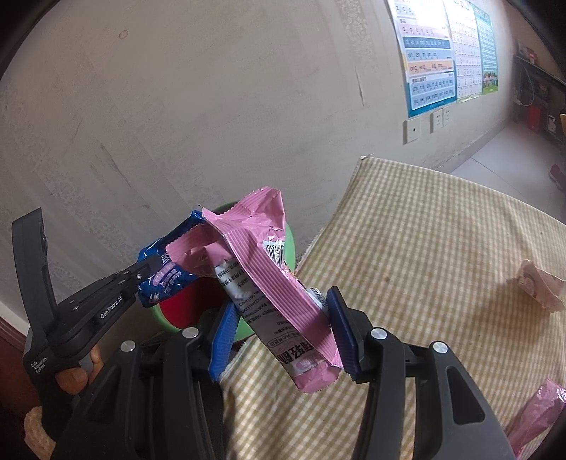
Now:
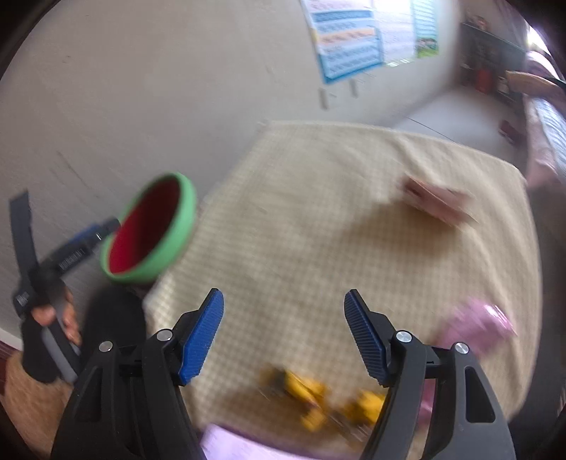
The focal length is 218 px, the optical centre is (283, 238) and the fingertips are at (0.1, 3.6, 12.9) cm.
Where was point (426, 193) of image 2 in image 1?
[539, 279]
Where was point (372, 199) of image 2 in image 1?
[491, 278]
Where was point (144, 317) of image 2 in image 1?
[223, 394]
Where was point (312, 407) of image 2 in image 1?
out of view
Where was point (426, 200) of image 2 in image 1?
[537, 286]
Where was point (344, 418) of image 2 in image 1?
out of view
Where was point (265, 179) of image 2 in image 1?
[383, 235]
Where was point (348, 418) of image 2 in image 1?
out of view
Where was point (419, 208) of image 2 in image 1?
[530, 293]
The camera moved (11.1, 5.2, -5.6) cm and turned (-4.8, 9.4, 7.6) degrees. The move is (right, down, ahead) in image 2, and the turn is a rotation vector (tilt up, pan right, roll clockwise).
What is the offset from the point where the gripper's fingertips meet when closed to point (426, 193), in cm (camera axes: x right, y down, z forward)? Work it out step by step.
Match in image 1: (539, 279)
Lens distortion: too large to triangulate
Estimated depth: about 21.2 cm
Right of the camera: about 16.8 cm
Down from the camera: about -5.3 cm
From the fingertips = (right, down, depth) - fingertips = (16.8, -5.3, 21.2) - (0.1, 3.6, 12.9) = (16.7, -8.9, 8.3) cm
Between the fingers? no
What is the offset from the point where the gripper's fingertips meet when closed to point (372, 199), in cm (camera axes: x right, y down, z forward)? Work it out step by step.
Match in image 1: (491, 278)
Lens distortion: too large to triangulate
Estimated depth: about 26.7 cm
Right of the camera: about 11.7 cm
Down from the camera: about -5.1 cm
From the fingertips = (right, down, depth) - fingertips = (11.7, -5.1, 26.7) - (0.1, 3.6, 12.9) = (11.6, -8.7, 13.8) cm
Between the fingers? no
